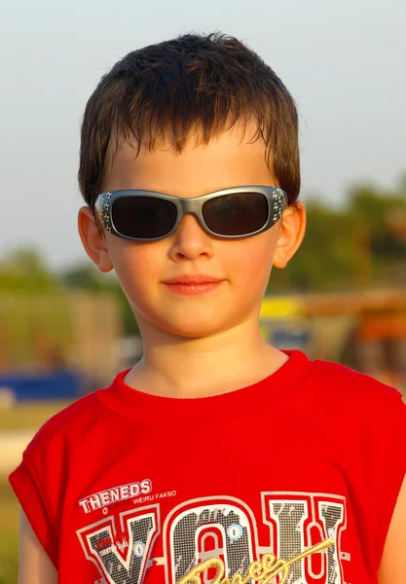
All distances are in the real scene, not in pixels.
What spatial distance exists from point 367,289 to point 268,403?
136 ft

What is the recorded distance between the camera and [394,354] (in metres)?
38.6

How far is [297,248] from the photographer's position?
94.6 inches

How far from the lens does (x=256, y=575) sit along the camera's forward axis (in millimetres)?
1942

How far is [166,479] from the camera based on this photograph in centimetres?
203

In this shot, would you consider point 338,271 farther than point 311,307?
Yes

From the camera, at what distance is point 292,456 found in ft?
6.64

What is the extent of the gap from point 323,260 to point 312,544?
76.9 meters

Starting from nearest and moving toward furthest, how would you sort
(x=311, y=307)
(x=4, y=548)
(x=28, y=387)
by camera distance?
(x=4, y=548) < (x=28, y=387) < (x=311, y=307)

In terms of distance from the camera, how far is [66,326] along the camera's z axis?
93.9ft

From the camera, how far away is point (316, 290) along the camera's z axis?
6919cm

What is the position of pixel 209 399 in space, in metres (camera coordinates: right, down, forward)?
(0.01, 0.22, 2.11)

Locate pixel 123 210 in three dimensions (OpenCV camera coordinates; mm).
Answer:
(-167, -170, 2156)

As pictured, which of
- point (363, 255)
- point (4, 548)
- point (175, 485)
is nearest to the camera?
point (175, 485)

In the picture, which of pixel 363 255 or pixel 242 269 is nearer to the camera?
pixel 242 269

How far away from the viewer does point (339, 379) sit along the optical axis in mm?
2158

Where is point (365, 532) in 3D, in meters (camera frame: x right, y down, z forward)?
(0.32, 0.47, 2.01)

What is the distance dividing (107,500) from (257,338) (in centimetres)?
48

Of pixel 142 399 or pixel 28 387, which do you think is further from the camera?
pixel 28 387

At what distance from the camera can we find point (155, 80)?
223 cm

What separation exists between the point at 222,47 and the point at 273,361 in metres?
0.73

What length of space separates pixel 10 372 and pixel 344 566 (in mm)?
26995

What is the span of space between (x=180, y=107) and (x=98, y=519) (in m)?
0.86
